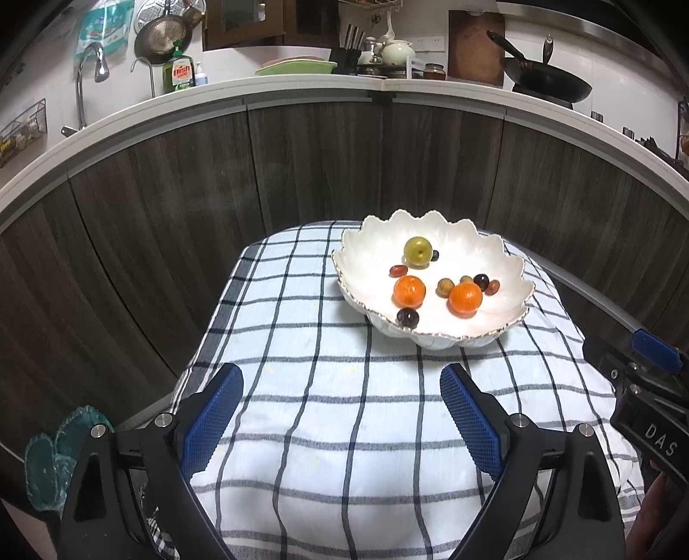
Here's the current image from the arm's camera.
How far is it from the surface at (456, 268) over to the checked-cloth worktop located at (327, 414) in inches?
12.5
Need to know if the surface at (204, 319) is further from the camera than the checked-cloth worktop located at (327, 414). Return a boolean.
True
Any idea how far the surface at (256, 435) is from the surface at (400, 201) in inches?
31.6
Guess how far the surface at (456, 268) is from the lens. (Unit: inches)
16.5
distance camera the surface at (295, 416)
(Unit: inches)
9.7
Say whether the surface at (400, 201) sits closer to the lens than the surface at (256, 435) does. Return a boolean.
False
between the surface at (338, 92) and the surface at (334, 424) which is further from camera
surface at (338, 92)
